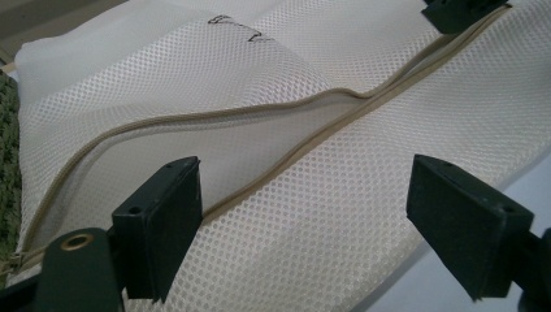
camera to the surface at (142,259) distance pls
[A] 6.1 cm [B] 12.9 cm [C] 27.3 cm
[A] 6.1 cm
In the actual world, the surface at (142,259) is how far from the surface at (135,272)?
0.4 cm
how far away is the surface at (135,272) from the camera in this shot
[A] 9.9 cm [B] 6.2 cm
[B] 6.2 cm
